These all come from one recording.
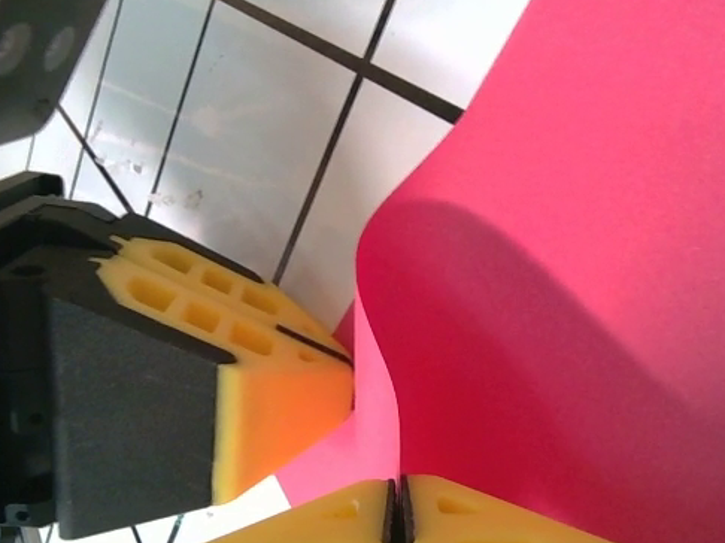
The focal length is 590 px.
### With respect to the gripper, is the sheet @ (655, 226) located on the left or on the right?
Looks like right.

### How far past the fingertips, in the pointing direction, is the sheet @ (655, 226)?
2.6cm in the pointing direction.

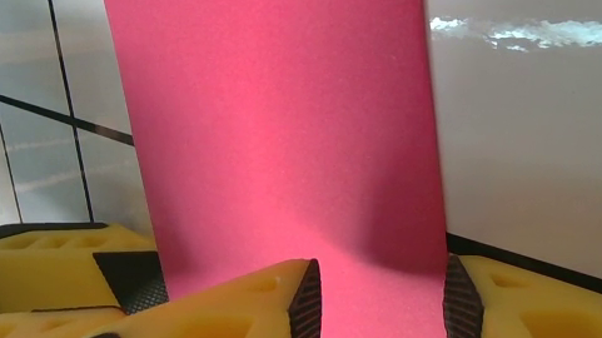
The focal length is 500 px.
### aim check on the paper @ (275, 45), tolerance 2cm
nope

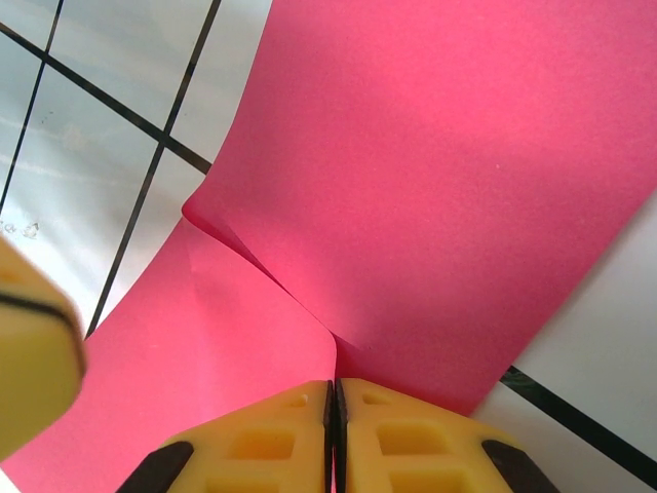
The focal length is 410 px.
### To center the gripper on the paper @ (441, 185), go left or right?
Looks like right.

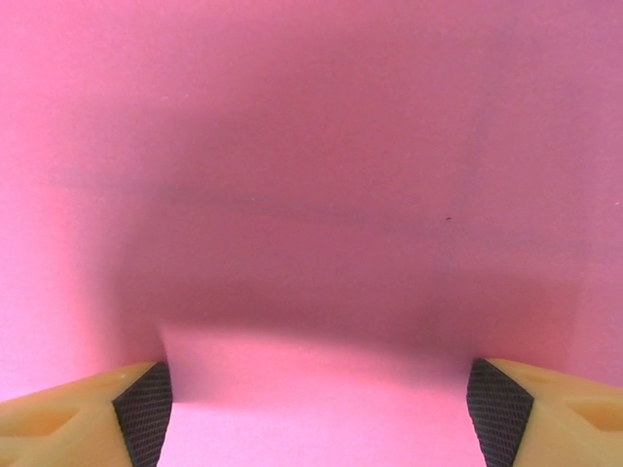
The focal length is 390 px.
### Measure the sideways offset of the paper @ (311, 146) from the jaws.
Should be 0.2cm left.

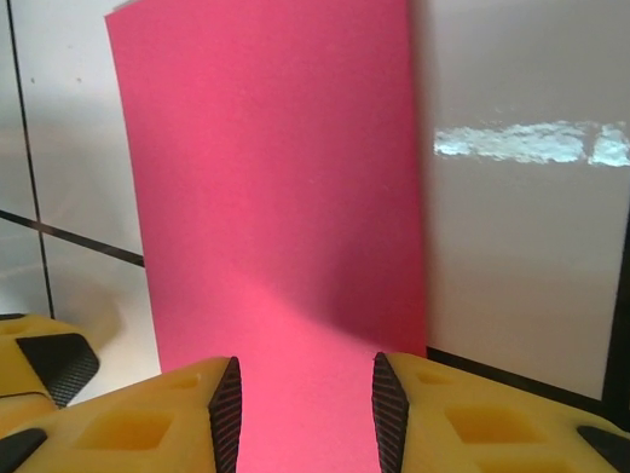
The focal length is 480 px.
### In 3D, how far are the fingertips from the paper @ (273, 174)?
Close to 4.6cm.

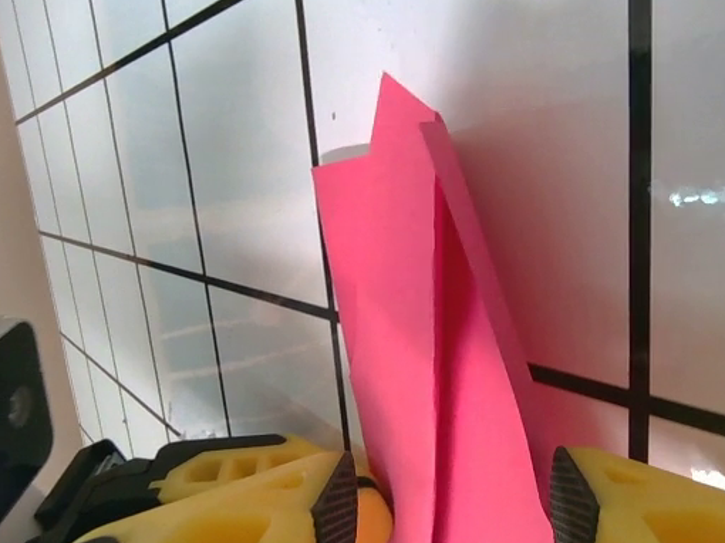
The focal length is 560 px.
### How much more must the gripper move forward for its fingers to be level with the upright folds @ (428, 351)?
About 4.1cm, forward only.

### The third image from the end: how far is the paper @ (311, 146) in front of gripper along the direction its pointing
0.7cm.

